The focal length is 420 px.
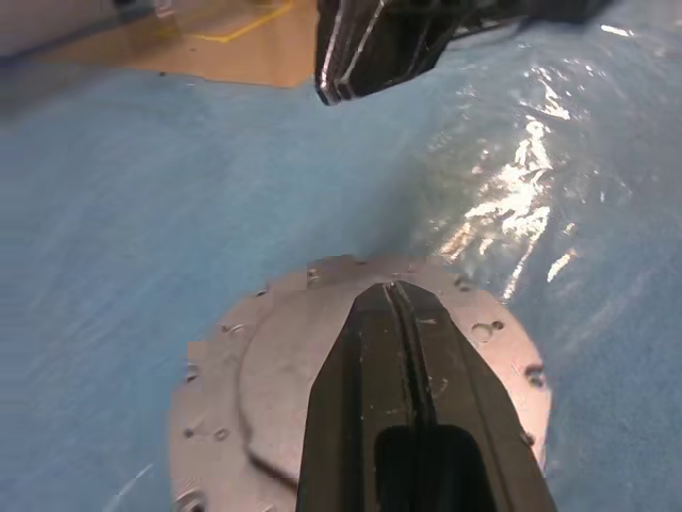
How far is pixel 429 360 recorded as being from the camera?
0.068 m

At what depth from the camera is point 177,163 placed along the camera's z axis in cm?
28.1

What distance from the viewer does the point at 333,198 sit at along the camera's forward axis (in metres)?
0.240

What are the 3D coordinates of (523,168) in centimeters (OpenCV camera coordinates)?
(10.8, -5.5, 24.9)

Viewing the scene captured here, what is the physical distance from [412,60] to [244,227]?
140 mm

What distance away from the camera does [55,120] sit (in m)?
0.352

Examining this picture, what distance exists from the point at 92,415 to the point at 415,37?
0.164 meters

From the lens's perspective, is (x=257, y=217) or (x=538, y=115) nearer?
(x=257, y=217)

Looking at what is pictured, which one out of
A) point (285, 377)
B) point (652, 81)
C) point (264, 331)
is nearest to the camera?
point (285, 377)

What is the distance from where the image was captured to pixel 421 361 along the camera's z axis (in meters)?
0.068

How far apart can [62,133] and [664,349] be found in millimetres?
409

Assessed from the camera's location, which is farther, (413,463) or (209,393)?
(209,393)

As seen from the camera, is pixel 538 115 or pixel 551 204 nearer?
pixel 551 204

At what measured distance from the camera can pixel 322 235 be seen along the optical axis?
0.712ft

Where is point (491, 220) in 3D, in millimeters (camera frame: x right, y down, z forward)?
(77, -21, 216)

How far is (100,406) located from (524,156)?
10.12 inches

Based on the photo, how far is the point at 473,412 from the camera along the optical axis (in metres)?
0.062

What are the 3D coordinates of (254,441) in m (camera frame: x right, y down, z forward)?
(-0.022, 0.045, 0.104)

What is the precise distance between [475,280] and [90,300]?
176 millimetres

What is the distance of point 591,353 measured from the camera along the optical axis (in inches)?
6.09

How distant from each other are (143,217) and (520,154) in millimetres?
230

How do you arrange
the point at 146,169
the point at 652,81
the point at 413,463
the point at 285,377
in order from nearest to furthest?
the point at 413,463 < the point at 285,377 < the point at 146,169 < the point at 652,81

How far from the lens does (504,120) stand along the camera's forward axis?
29.4 cm
